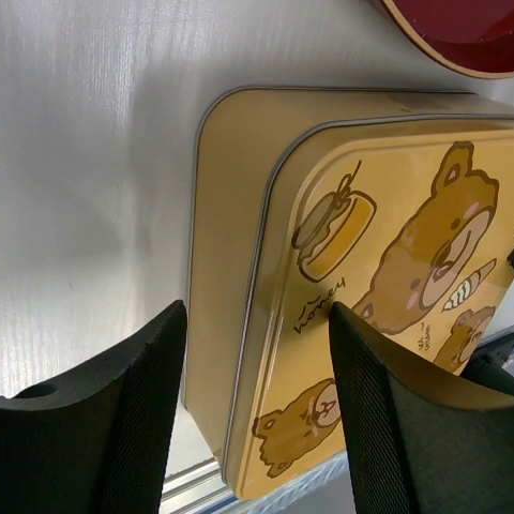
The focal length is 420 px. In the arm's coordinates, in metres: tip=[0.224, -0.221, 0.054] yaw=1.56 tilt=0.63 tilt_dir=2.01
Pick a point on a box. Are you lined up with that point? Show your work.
Box: pixel (387, 203)
Spot straight below the gripper: (256, 310)
Offset right in the image: about 0.041 m
Offset up in the image: about 0.037 m
Image right, in the arm's axes = (cos(yaw), sin(yaw)) = (cos(1.56), sin(1.56)) = (0.011, 1.000)
Image up, in the arm's axes = (-sin(yaw), cos(yaw)) = (-1.000, 0.011)
Move = offset right * image right + offset up * image up = 0.041 * (0.011, 1.000) + 0.037 * (-1.000, 0.011) = (-0.037, 0.041) m
Goal = tip + move = (0.224, -0.221) + (-0.037, 0.041) = (0.187, -0.180) m
Length of the move = sqrt((-0.037)^2 + 0.041^2) = 0.055 m
Lined up (within 0.02 m)? 0.055 >= 0.02, so no
